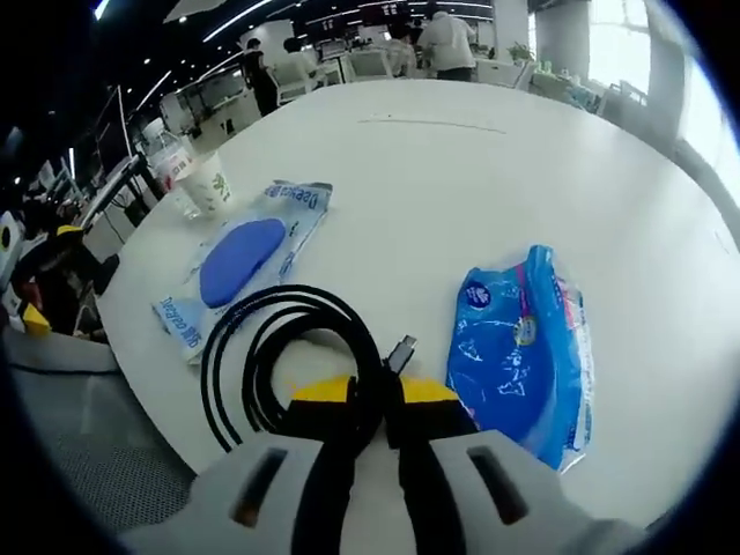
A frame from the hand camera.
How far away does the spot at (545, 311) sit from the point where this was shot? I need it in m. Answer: About 0.110 meters.
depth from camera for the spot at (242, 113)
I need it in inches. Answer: Depth: 124.5 inches.
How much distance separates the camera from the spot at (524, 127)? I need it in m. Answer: 0.359 meters from the camera.
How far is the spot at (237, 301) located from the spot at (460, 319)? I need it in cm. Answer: Approximately 17.9 centimeters.
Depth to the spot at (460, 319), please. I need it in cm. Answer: The spot at (460, 319) sits about 14.7 centimeters away.
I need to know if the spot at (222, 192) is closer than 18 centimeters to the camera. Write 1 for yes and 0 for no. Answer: 0
